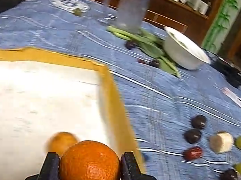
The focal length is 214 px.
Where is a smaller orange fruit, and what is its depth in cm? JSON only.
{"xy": [62, 142], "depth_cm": 20.4}
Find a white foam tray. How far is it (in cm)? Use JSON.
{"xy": [8, 111], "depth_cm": 24.5}
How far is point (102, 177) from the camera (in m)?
0.097
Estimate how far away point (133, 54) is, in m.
0.476
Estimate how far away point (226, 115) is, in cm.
40.2
